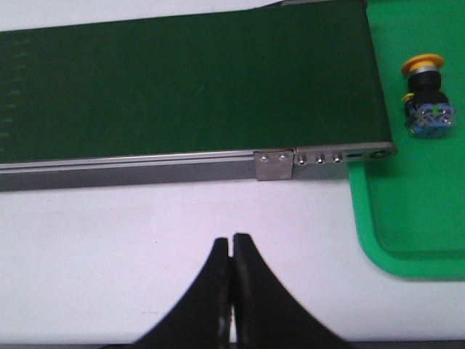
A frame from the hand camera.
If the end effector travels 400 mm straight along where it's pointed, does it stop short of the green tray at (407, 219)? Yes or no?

no

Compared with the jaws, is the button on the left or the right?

right

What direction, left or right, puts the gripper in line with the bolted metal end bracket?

right

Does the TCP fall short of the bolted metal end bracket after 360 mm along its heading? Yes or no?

no

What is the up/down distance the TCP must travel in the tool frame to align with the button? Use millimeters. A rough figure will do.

up by 14 mm

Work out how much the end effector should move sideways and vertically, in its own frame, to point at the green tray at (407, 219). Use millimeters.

right by 153 mm / down by 86 mm

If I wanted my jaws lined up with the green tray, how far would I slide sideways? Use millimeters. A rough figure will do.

right by 153 mm

